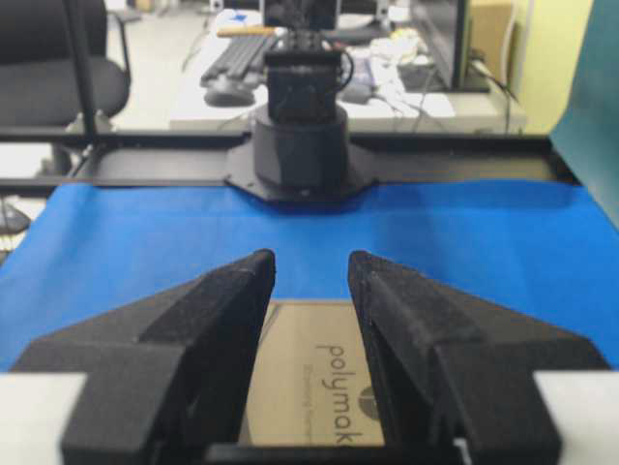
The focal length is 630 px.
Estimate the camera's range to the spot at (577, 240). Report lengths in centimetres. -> Around 49.7 cm.
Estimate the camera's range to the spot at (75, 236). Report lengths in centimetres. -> The depth is 49.2 cm.
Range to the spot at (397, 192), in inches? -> Maybe 22.1 in.
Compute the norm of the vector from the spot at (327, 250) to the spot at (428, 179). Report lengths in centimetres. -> They're about 16.0 cm apart.
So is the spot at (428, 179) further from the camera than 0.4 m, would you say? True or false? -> True
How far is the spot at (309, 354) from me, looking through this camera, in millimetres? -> It's 381 mm away.
